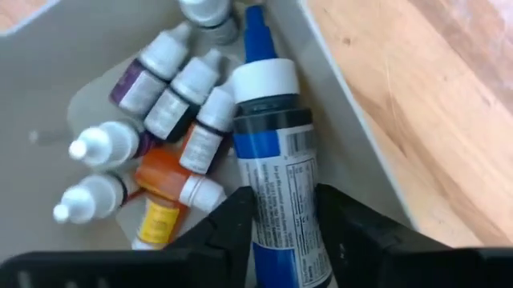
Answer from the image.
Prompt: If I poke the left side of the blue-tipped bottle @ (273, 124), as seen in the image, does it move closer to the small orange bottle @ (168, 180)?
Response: No

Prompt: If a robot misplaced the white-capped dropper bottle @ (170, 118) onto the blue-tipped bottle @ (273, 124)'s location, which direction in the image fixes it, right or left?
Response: Left

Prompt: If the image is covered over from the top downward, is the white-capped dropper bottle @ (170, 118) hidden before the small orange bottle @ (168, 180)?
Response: Yes

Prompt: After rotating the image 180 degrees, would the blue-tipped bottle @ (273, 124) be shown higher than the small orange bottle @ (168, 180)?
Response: No

